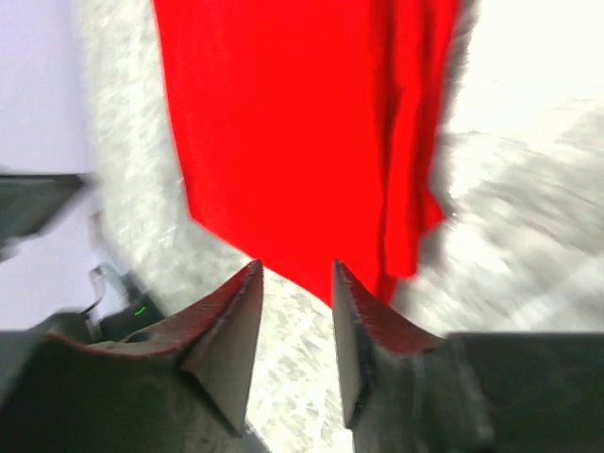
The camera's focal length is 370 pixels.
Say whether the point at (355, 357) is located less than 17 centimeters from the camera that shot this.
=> Yes
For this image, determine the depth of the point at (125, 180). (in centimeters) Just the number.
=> 53.2
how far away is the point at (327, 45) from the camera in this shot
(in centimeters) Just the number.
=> 17.9
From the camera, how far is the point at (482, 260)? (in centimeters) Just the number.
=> 16.2
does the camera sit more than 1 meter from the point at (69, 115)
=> No
